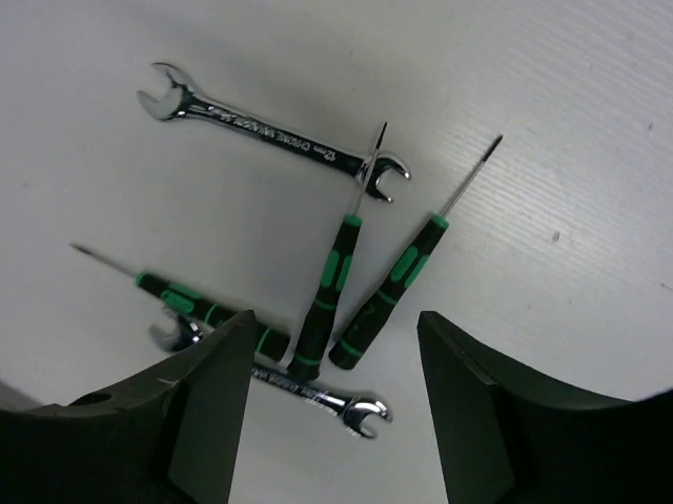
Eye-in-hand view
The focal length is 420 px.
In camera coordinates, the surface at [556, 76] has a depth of 19.1 cm.
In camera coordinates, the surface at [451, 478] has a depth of 10.8 cm.
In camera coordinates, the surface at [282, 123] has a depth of 21.5 cm.
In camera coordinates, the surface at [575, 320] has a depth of 21.9 cm.
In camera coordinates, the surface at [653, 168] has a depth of 19.5 cm.
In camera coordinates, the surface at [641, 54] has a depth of 18.4 cm.
